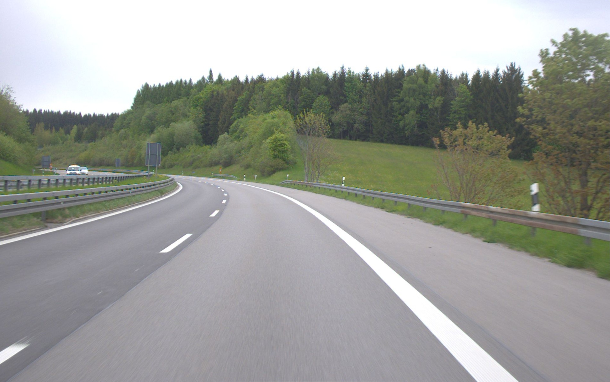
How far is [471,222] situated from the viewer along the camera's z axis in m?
29.6

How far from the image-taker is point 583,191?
130ft

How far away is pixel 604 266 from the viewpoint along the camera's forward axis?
1694 cm

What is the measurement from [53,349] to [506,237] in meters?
16.5

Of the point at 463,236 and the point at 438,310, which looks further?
the point at 463,236

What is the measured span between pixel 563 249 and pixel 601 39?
2189 cm

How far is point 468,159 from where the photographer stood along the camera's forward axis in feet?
214

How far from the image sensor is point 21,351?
30.2 ft

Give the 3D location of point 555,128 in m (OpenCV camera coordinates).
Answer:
(9.24, -2.12, 39.77)

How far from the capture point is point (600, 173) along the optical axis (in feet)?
134

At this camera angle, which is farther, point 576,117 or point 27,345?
point 576,117

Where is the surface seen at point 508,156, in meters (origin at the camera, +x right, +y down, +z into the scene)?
(12.50, -1.83, 66.28)

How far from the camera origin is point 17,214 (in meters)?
28.5

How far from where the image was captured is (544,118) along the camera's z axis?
43157 mm

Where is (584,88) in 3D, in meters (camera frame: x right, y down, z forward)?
(10.21, -3.58, 39.56)

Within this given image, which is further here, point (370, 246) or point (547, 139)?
point (547, 139)

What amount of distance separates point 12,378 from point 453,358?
3.47 m

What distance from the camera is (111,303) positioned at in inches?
486

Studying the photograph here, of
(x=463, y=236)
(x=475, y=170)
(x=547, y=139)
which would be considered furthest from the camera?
(x=475, y=170)

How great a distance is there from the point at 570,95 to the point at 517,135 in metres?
26.6

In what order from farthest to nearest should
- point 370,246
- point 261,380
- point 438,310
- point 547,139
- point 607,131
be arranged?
1. point 547,139
2. point 607,131
3. point 370,246
4. point 438,310
5. point 261,380

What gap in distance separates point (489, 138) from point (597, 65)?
2152 cm

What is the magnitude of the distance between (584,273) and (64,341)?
930 cm
